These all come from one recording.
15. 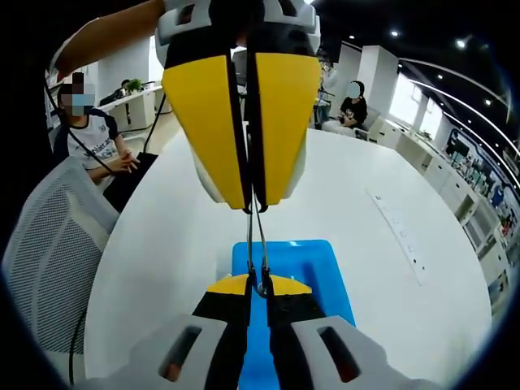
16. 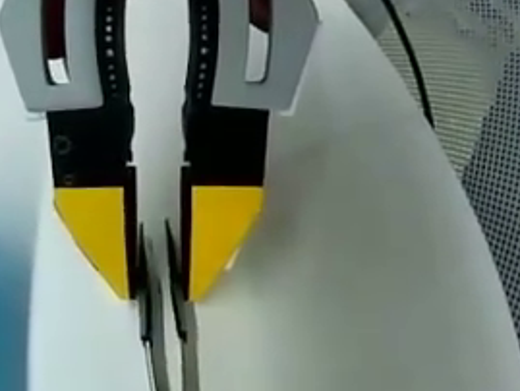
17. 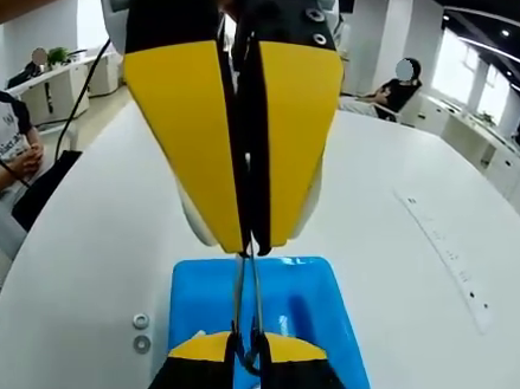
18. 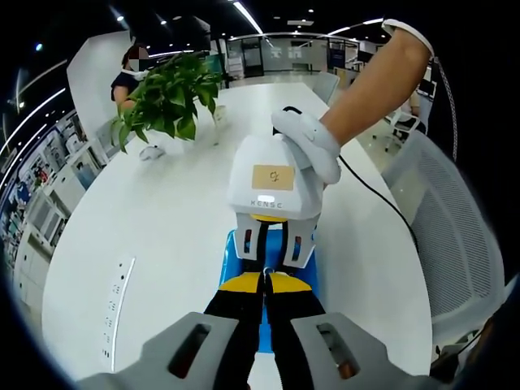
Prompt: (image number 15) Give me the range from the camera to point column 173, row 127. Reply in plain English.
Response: From the lens, point column 173, row 127 is about 262.8 cm away.

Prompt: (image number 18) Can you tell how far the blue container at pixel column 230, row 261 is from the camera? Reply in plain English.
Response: The blue container at pixel column 230, row 261 appears at a camera distance of 22.4 cm.

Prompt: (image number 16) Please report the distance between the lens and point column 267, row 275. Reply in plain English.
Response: The estimated depth of point column 267, row 275 from the camera is 15.1 cm.

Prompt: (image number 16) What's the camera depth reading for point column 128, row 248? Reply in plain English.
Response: The camera is separated from point column 128, row 248 by 11.5 cm.

